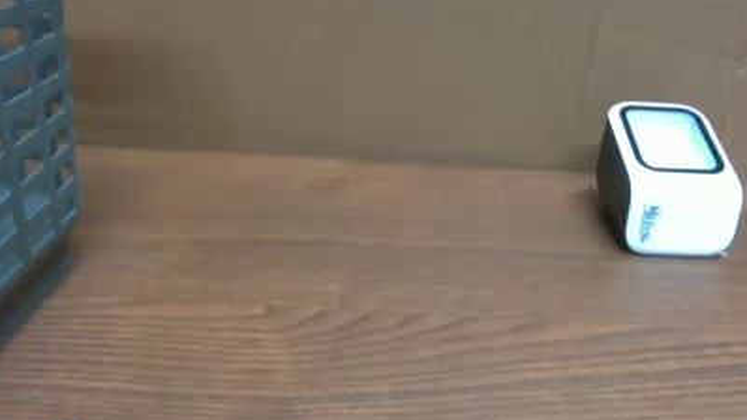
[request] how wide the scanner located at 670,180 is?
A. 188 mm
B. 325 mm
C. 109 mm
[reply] C.
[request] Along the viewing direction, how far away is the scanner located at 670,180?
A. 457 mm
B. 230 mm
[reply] A.
